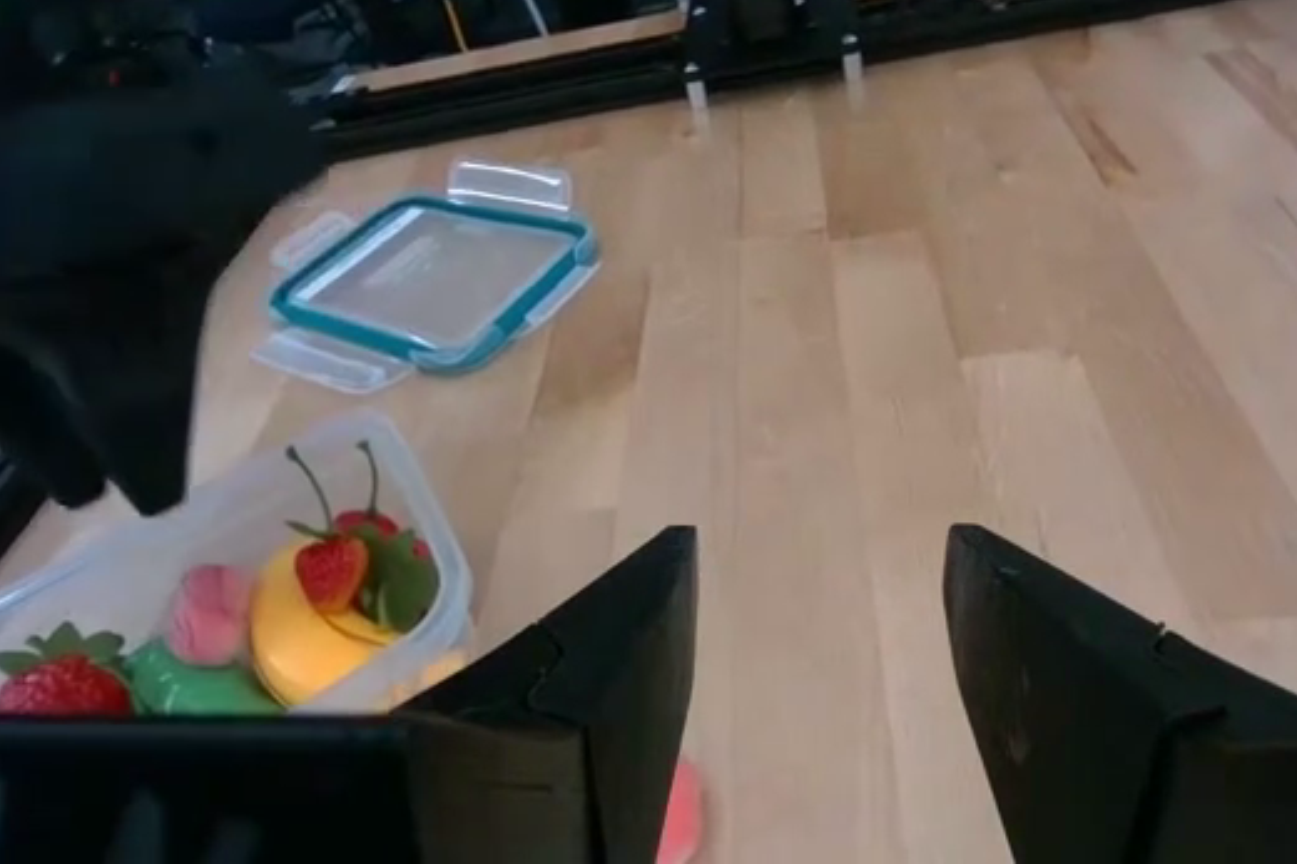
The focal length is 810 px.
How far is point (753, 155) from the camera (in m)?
0.491
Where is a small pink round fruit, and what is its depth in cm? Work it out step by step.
Position in the image: (207, 628)
Endpoints: (202, 666), (214, 567)
Size in the image = √((214 - 202)² + (666 - 567)²) = 100 px
Real size ≈ 3.1 cm
Distance from the camera = focal length · real size / size in the image = 810 · 3.1 / 100 = 25.1 cm
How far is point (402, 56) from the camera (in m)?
2.243
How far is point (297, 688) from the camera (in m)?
0.245
